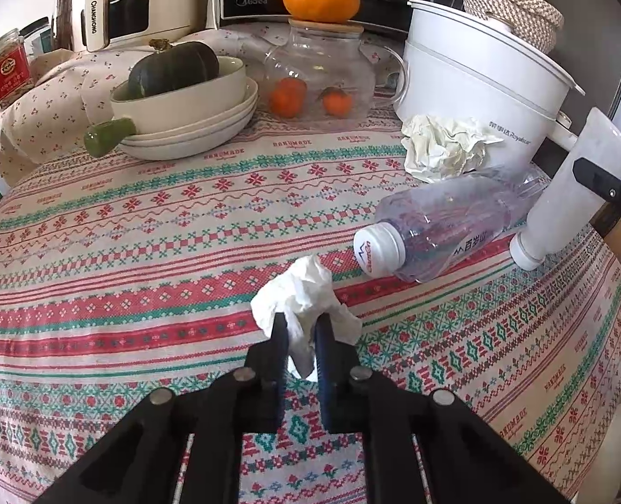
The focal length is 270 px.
lens-to-surface at 492,133 distance: 20.1 cm
the surface at 237,158 farther than the surface at 200,353 by: 10.1 cm
additional distance the surface at 379,280 beyond the surface at 112,420: 7.4 cm
